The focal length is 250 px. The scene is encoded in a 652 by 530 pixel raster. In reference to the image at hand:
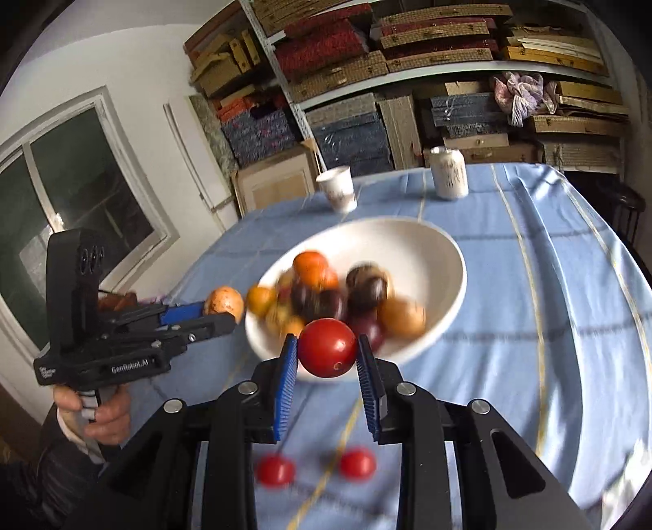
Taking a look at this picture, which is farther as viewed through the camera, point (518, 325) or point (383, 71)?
point (383, 71)

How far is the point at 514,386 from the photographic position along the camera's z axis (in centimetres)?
14.5

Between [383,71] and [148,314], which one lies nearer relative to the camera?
[148,314]

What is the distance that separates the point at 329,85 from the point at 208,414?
4.507 feet

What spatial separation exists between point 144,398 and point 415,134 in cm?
143.1

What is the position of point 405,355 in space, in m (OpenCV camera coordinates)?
(0.058, 0.057, 0.175)

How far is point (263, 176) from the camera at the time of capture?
1.41 m

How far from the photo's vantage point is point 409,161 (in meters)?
1.19

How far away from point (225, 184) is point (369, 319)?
166.1 cm

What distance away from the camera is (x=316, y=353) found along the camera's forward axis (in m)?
0.11

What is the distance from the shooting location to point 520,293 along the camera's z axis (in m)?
0.21

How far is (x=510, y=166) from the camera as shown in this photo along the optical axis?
39.3cm

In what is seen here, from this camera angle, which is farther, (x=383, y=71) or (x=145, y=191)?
(x=145, y=191)

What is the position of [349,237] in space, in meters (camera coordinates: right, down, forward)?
(0.032, -0.061, 0.369)

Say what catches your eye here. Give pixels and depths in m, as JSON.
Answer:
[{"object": "red tomato", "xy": [328, 347], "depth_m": 0.107}]

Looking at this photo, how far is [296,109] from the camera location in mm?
1159

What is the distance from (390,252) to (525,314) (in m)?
0.19

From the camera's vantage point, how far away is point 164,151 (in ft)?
3.67
